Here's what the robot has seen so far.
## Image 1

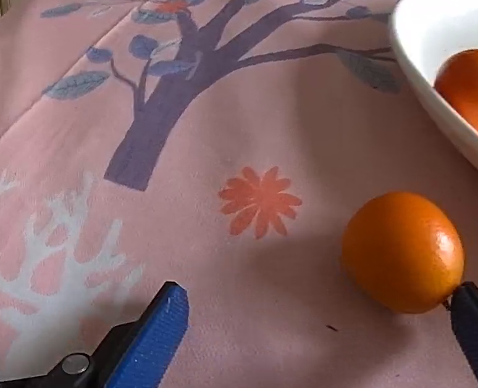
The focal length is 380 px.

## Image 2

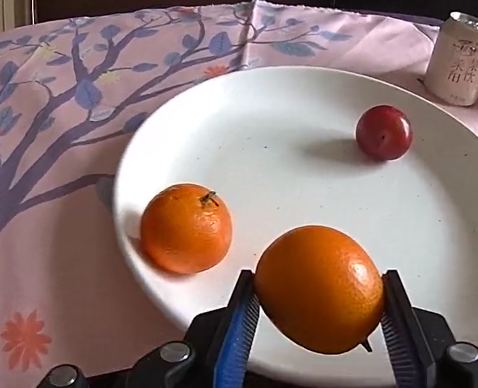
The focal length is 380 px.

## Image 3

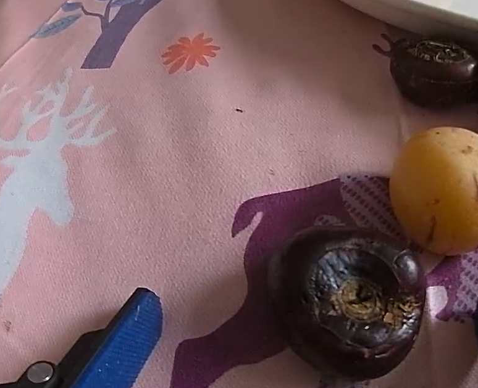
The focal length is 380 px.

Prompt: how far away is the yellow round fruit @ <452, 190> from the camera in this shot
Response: 9.4 cm

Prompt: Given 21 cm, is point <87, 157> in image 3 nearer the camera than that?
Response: yes

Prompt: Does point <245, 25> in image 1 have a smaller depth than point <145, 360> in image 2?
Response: no

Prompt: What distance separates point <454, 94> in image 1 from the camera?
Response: 13.2 cm

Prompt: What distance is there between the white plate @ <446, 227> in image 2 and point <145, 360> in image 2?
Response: 21.0 cm

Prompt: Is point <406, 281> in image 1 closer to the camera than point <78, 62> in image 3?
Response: yes

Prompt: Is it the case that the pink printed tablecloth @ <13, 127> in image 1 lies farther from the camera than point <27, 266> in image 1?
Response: yes

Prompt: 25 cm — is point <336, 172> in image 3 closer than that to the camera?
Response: yes

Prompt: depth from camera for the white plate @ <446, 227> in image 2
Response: 21.9 cm

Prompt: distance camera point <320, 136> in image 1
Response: 16.8 cm

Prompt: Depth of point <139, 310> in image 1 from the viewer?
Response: 12.8 cm

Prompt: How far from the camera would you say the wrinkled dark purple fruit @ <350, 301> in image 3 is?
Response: 9.3 cm

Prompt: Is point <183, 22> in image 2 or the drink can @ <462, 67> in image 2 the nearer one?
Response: the drink can @ <462, 67> in image 2

